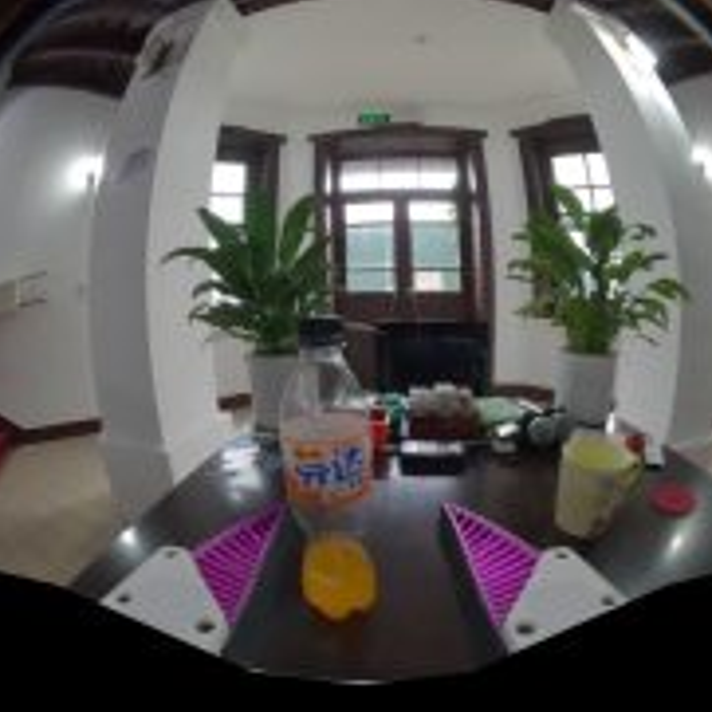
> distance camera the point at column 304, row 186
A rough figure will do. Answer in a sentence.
I'd say 3.6 metres.
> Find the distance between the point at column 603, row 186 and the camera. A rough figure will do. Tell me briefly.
About 2.6 metres.
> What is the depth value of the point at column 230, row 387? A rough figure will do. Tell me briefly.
Close to 3.8 metres.
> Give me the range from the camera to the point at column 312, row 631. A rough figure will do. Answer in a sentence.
That's 0.2 metres.
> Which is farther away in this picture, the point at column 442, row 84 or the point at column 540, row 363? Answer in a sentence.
The point at column 540, row 363 is the farther one.
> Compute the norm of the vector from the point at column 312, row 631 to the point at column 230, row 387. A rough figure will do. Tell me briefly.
About 3.8 metres.
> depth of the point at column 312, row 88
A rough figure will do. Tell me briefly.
Roughly 2.7 metres.
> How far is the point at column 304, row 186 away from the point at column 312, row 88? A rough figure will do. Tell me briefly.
Around 1.2 metres.
